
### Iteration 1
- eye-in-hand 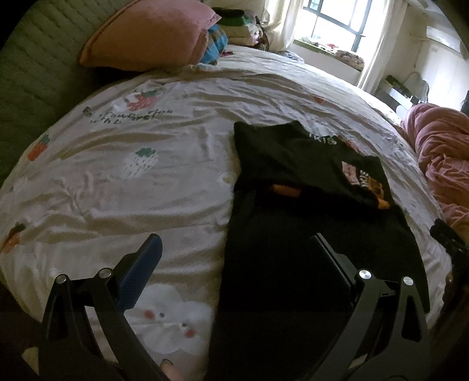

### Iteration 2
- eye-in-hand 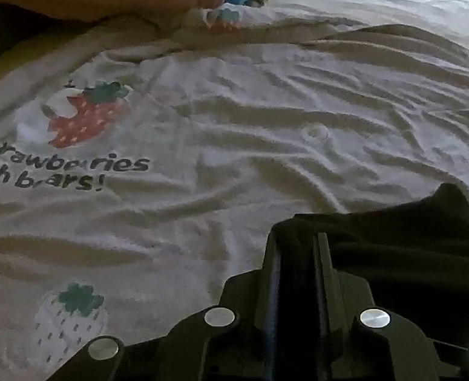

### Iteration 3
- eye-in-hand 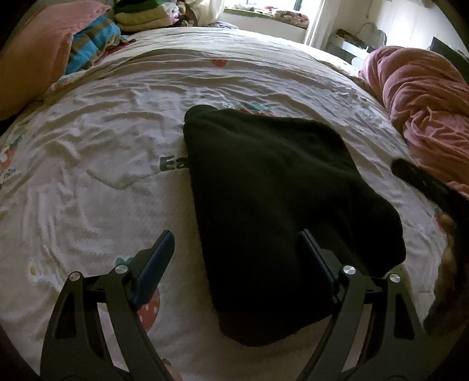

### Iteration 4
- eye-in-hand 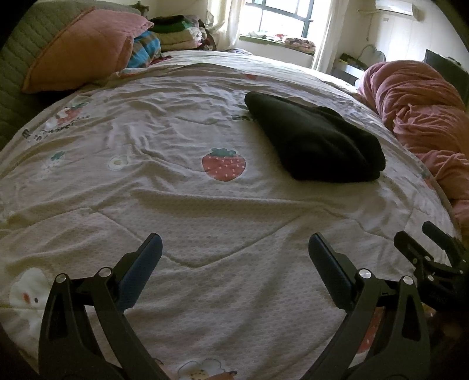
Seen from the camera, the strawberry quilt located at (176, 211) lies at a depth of 164 mm.
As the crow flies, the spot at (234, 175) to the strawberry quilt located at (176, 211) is 82 mm.
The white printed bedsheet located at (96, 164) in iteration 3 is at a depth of 185 mm.
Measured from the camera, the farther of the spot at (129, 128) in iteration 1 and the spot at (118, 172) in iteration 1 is the spot at (129, 128) in iteration 1.
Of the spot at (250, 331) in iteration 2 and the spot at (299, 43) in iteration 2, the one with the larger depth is the spot at (299, 43) in iteration 2.
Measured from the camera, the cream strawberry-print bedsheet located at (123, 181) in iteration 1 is 232 mm away.
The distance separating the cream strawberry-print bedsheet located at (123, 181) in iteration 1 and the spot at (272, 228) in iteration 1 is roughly 217 mm.
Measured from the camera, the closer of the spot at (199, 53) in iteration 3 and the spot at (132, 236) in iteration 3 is the spot at (132, 236) in iteration 3.
